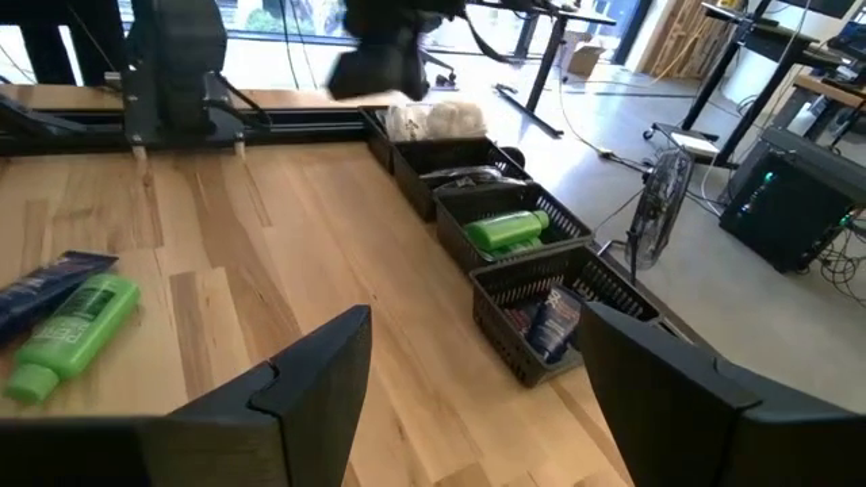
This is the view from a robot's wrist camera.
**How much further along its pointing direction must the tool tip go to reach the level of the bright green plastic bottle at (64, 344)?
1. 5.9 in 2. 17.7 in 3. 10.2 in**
1

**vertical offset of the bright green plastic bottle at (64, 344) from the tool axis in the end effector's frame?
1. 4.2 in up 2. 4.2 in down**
2

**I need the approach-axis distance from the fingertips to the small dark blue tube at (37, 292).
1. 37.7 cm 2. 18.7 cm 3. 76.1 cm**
2

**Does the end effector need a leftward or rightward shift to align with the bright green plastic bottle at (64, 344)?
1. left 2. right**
1

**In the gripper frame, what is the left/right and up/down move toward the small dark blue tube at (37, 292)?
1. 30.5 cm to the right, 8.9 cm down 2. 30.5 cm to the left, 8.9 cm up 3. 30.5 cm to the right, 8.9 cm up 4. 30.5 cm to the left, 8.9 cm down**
4

